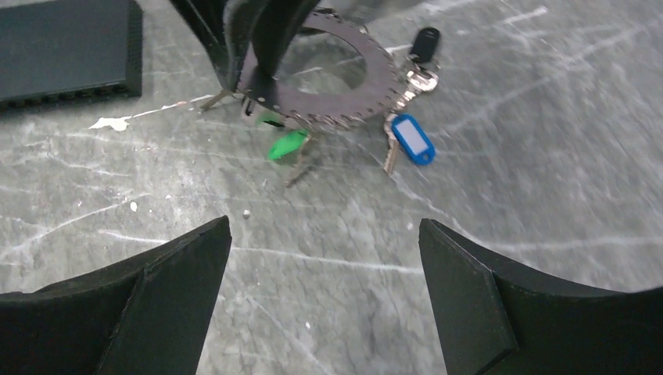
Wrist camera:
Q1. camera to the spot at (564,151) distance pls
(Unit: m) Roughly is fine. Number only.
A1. 0.28

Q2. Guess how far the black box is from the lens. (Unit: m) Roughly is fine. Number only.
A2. 0.30

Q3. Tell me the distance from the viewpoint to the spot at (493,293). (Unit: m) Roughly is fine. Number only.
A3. 0.08

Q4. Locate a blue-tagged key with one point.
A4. (413,139)

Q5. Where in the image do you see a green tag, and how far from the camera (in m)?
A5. (286,145), 0.27 m

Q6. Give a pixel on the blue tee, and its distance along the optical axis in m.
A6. not in view

